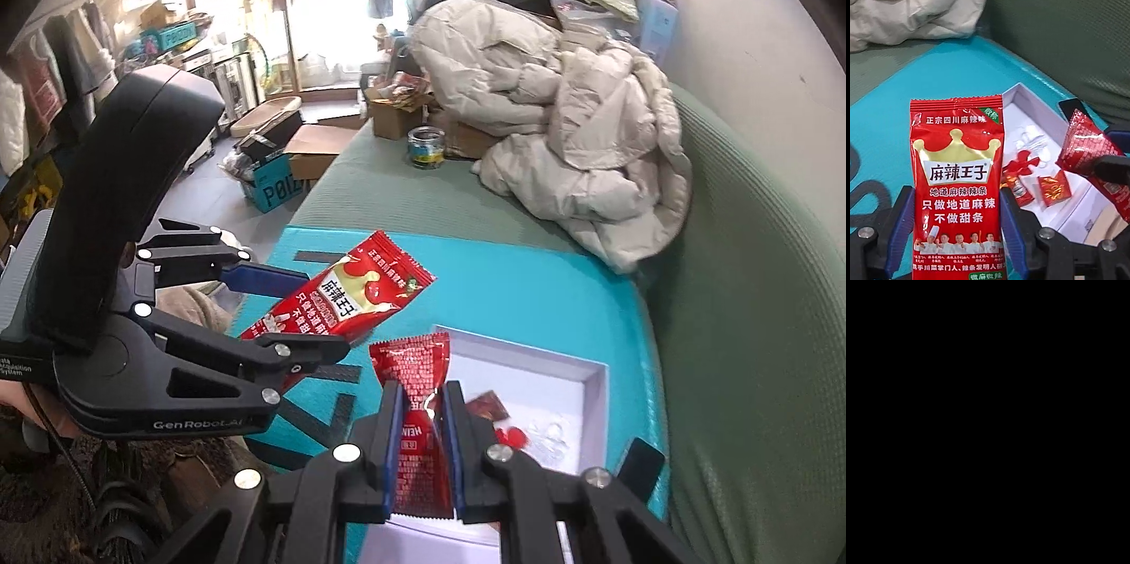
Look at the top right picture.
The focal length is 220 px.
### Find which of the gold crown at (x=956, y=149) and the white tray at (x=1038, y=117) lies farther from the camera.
The white tray

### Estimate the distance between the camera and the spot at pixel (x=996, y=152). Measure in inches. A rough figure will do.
About 5 in

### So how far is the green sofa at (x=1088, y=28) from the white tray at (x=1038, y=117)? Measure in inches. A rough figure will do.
About 9 in

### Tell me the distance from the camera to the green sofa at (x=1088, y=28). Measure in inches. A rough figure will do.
About 15 in

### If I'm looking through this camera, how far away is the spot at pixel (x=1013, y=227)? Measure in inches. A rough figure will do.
About 3 in

